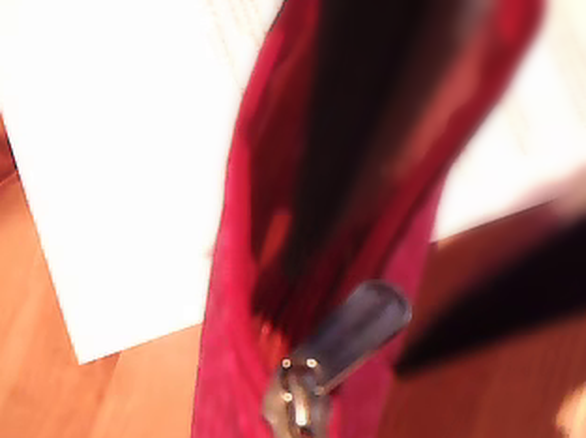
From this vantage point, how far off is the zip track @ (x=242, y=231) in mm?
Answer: Around 144 millimetres.
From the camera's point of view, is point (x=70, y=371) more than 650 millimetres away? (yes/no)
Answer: No.
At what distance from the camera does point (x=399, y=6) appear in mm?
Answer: Around 94 millimetres.
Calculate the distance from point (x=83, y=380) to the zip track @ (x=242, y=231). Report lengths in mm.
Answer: Around 210 millimetres.
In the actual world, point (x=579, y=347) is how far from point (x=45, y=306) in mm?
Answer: Around 210 millimetres.
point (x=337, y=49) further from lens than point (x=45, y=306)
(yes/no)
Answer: No.
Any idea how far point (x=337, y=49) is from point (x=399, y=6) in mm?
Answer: Around 10 millimetres.
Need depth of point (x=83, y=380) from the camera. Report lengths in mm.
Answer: Around 330 millimetres.
